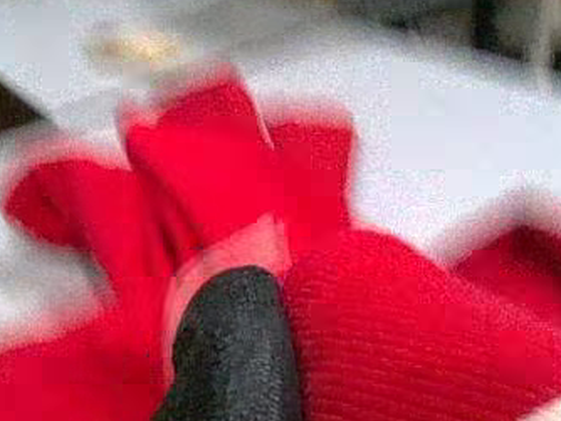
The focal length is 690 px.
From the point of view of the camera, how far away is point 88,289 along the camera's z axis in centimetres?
39.7

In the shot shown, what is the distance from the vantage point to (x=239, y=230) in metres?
0.32

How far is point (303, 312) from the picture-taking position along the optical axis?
76 millimetres

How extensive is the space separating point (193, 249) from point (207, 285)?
0.23 m

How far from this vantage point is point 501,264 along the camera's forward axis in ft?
0.82

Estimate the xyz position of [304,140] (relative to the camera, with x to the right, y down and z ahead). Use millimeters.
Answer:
(15, -46, 460)

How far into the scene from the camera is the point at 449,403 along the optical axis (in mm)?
57

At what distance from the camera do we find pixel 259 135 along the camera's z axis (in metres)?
0.44

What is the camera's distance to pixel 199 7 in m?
0.83

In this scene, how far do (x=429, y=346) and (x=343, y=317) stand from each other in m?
0.01

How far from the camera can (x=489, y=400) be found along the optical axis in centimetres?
5.7

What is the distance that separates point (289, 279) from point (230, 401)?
2.9 centimetres

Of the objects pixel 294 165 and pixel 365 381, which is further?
pixel 294 165

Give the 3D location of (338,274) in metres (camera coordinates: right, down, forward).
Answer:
(0.007, 0.007, 0.079)

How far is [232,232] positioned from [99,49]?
47.0cm

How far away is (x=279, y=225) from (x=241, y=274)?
9.88 inches

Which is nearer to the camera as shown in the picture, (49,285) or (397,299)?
(397,299)

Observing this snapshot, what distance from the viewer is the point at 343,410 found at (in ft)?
0.20

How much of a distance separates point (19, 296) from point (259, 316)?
35.9 cm

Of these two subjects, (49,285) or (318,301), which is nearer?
(318,301)

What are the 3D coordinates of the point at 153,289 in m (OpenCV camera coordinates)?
(-0.057, 0.036, 0.302)
